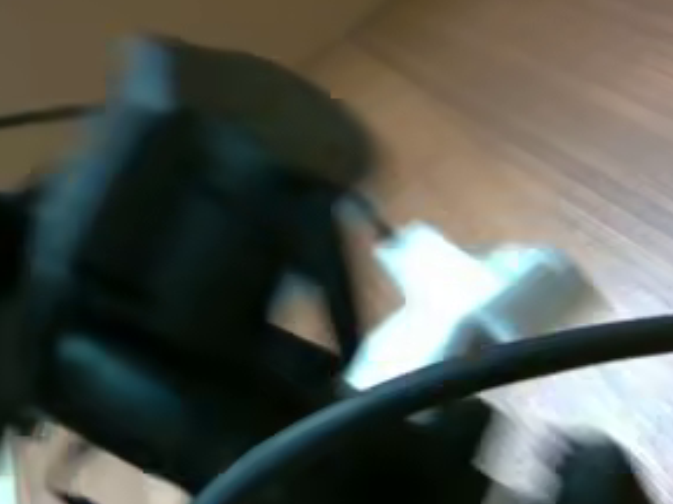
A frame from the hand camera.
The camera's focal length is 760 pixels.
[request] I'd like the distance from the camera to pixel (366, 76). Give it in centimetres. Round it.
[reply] 79
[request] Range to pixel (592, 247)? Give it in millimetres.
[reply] 538
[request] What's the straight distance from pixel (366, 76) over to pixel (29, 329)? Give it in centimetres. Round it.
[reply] 63
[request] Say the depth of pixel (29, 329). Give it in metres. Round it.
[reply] 0.19
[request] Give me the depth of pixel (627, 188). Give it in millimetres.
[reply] 554
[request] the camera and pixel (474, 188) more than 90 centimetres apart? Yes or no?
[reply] no
